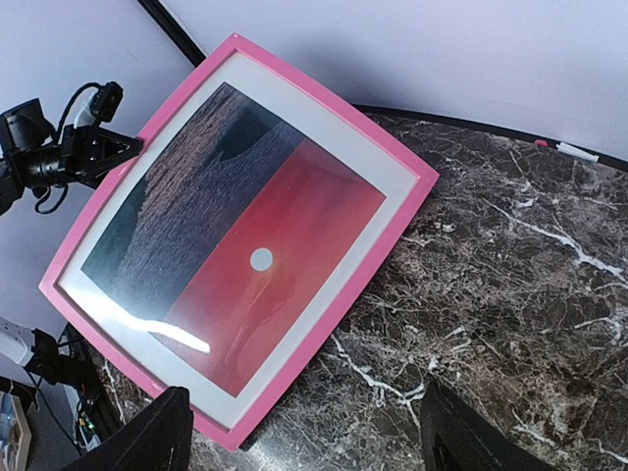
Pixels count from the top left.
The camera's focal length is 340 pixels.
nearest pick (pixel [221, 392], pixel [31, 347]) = pixel [221, 392]
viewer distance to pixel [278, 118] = 38.7 cm
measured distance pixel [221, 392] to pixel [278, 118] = 33.1 cm
